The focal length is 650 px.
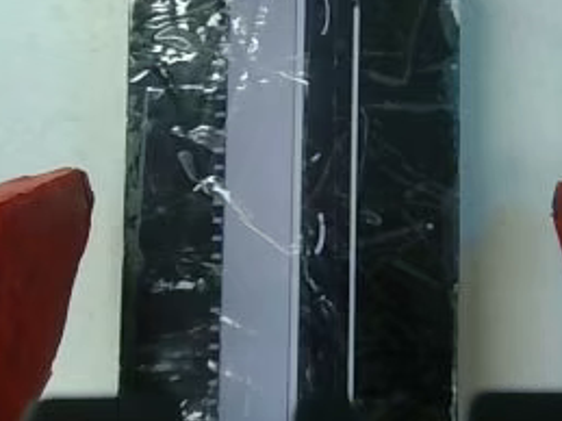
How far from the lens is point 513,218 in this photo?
126mm

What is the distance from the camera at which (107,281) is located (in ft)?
0.435

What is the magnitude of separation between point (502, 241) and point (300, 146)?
5.0 cm

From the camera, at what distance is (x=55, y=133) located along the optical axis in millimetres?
131

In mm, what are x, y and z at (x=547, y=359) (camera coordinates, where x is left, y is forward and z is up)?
(-52, 122, -29)

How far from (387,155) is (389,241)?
1.3 cm

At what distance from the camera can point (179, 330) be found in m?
0.100

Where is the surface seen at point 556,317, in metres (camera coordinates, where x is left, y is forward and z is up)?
(-0.054, 0.123, -0.021)

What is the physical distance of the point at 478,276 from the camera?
0.125 metres

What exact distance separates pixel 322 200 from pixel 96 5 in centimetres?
6.6

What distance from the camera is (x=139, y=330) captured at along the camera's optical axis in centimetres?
10.1

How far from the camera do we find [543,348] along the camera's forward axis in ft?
0.403

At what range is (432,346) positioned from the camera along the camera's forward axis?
9.7 centimetres

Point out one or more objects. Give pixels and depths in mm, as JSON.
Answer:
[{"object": "lid", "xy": [298, 137], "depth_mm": 101}]

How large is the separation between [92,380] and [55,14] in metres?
0.072
